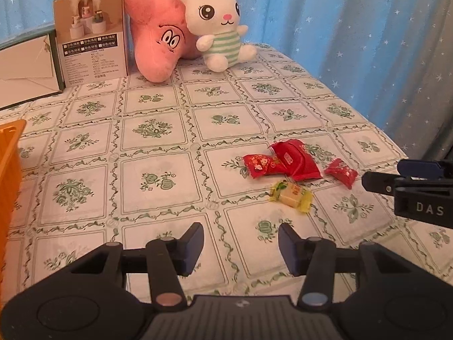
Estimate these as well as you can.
Sliding the small carton at 91,35 straight sideways out of the frame, which way is the shorter trip, right or left?
Left.
In standard image pixel coordinates, would the check x(the smaller red packet at 338,169) < x(the pink plush) pass?
No.
Dragging a cursor across the photo from the right edge to the left edge, which would it pass first, the smaller red packet at 338,169 or the pink plush?
The smaller red packet.
Which vertical line of a 3x3 composition grid lies closer to the small carton at 91,35: right or left?
Left.
